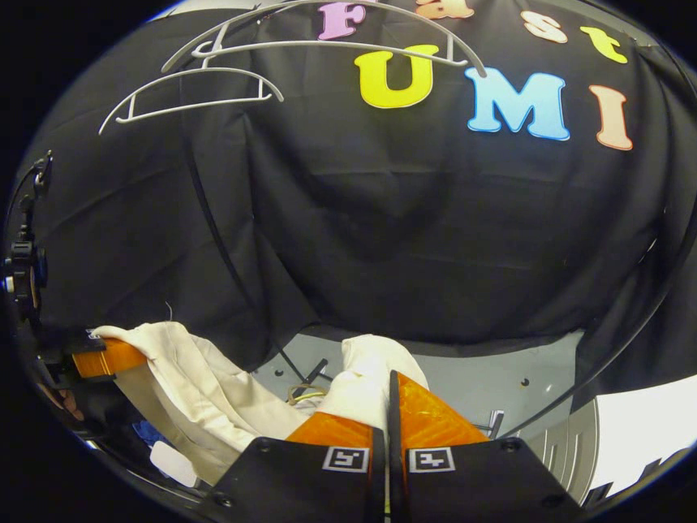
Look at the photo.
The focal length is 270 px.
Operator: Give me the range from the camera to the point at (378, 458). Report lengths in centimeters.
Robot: 6.3 cm
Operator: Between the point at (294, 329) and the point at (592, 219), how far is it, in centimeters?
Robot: 147.9 cm
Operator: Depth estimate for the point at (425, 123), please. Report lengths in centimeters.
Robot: 70.4 cm
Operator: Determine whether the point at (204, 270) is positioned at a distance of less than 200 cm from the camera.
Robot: yes
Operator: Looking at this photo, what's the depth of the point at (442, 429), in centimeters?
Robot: 7.7 cm
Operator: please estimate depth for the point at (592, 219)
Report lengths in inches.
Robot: 23.9 in
